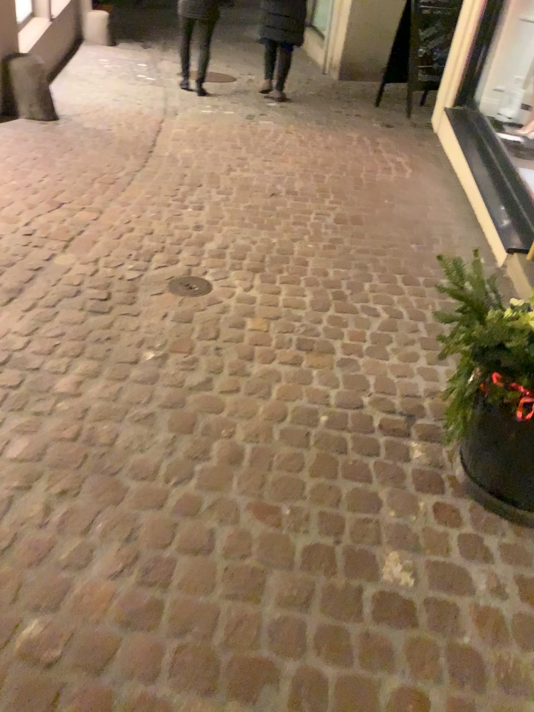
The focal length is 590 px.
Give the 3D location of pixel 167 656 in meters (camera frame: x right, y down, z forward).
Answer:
(-0.21, 0.64, 1.22)

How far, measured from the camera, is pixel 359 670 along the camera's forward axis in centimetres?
124

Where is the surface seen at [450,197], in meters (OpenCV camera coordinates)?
(1.30, -1.06, 4.14)

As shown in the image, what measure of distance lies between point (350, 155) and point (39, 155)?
2410mm

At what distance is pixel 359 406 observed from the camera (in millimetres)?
2027

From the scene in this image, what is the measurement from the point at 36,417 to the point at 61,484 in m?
0.31

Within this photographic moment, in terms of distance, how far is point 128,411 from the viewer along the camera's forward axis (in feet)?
6.15

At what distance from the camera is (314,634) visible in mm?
1296

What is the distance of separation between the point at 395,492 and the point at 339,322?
96 centimetres

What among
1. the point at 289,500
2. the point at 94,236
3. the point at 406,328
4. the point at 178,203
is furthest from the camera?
the point at 178,203

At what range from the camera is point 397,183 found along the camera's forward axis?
14.1 feet

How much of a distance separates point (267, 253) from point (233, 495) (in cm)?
169

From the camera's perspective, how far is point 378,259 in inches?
123

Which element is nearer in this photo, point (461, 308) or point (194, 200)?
point (461, 308)

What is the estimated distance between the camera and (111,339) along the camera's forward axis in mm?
2221

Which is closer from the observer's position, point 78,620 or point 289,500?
point 78,620

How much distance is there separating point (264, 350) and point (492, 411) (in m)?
0.95

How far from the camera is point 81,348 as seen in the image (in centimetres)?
215

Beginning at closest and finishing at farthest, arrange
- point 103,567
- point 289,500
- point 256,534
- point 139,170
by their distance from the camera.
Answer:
1. point 103,567
2. point 256,534
3. point 289,500
4. point 139,170

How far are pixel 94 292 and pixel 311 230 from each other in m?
1.37

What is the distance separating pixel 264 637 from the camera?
1279 millimetres

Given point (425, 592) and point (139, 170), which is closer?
point (425, 592)

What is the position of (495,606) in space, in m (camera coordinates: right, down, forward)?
(0.55, 0.62, 1.40)
